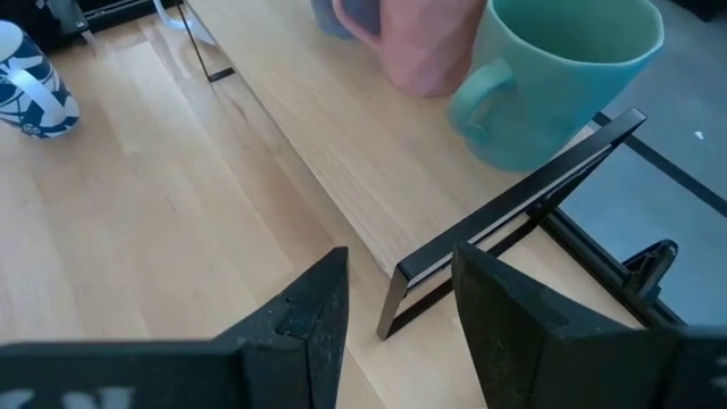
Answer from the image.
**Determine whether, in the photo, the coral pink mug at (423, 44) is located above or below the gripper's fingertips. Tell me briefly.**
In the photo, the coral pink mug at (423, 44) is above the gripper's fingertips.

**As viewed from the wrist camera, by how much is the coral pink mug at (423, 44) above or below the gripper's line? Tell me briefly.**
Move 0.068 metres up.

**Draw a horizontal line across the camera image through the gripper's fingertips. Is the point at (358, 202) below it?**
Nope.

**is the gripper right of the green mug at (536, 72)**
nope

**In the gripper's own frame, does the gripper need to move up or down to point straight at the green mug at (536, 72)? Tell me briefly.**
Move up.

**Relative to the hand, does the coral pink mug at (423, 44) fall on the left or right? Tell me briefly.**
Right, judging by the image.

